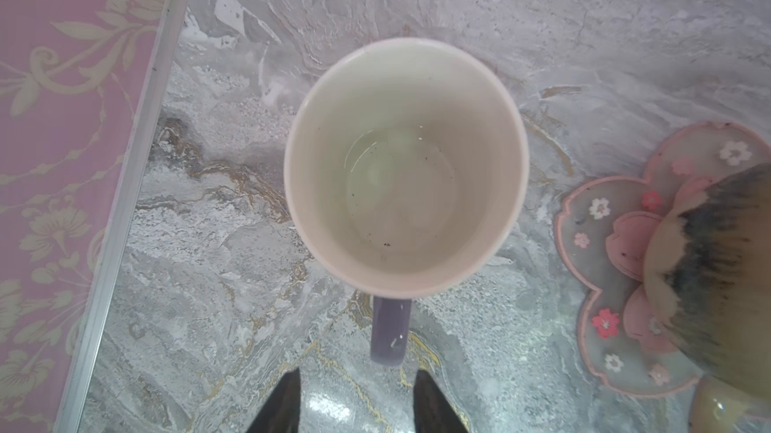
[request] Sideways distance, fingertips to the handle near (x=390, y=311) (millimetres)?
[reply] 14 millimeters right
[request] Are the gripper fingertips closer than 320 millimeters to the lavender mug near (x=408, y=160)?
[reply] Yep
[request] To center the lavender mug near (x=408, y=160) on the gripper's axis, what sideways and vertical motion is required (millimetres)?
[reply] 36 millimeters right; 31 millimeters up
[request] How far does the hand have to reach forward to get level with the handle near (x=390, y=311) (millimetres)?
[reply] 26 millimeters
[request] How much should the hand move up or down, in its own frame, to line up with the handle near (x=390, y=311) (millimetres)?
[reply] 6 millimeters up
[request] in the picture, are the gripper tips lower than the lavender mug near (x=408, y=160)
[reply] Yep
